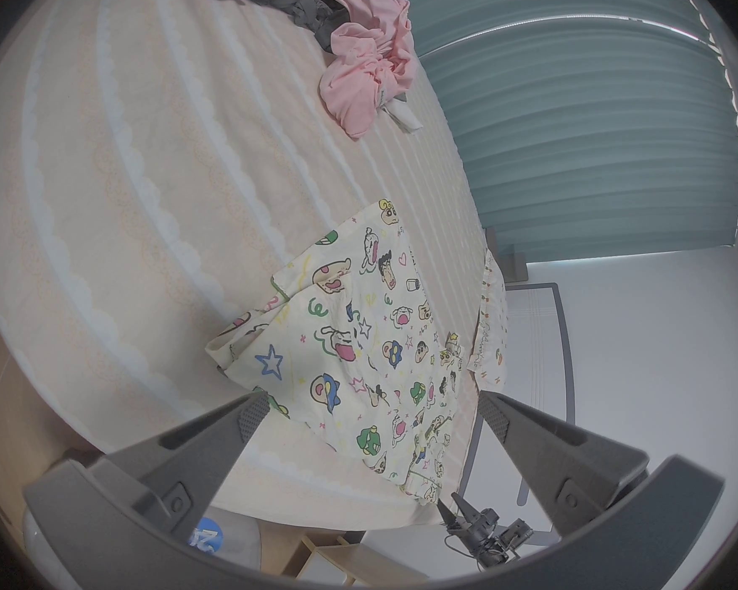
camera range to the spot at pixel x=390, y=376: 33.7 cm.
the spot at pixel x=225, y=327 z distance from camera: 15.2 cm.
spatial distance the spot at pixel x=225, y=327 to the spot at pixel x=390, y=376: 25.9 cm.
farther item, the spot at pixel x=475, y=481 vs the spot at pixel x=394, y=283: The spot at pixel x=475, y=481.
